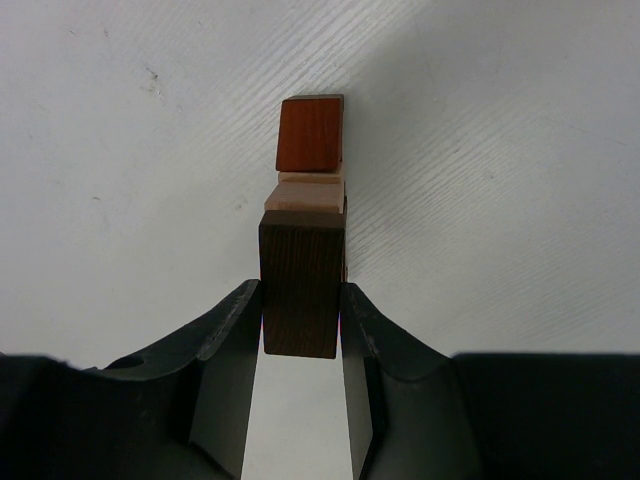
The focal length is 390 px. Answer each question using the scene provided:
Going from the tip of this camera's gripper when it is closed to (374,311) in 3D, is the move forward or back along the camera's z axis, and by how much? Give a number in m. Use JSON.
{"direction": "back", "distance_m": 0.039}

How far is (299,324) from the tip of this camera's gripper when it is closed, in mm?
15

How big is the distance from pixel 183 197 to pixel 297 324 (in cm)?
14.5

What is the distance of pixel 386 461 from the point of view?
0.226ft

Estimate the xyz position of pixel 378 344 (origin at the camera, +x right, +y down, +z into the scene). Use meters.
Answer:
(0.014, 0.022, 0.087)

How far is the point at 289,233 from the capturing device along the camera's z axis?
140mm

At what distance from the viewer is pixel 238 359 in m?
0.105

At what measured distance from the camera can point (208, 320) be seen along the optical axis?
103mm

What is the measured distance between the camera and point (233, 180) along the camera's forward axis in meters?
0.248

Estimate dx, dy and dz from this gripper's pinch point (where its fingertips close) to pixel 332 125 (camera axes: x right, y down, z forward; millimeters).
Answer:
(13, -75, 38)

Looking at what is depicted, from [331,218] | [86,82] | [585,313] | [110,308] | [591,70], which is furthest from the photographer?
[110,308]

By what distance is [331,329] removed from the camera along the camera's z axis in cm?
15.4

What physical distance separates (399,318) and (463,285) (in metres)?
0.049

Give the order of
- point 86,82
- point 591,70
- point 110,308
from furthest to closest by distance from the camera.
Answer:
point 110,308 → point 86,82 → point 591,70

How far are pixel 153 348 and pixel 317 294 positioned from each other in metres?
0.073

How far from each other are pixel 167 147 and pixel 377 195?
135mm

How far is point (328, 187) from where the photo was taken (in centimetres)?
16.9

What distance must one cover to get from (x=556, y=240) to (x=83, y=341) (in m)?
0.364

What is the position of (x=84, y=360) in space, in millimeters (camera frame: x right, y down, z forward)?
(-200, 99, 334)

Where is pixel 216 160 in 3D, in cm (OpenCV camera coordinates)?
(-6.2, -5.4, 24.4)

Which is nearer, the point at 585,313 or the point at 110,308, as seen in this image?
the point at 585,313

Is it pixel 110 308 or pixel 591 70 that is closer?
pixel 591 70

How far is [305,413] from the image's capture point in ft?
1.076

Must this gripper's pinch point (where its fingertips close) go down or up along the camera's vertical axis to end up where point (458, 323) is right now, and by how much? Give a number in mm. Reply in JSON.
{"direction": "down", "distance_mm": 37}

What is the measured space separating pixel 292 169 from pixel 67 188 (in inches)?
7.11

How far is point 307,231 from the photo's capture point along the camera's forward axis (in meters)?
0.139

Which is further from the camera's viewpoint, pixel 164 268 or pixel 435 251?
pixel 164 268
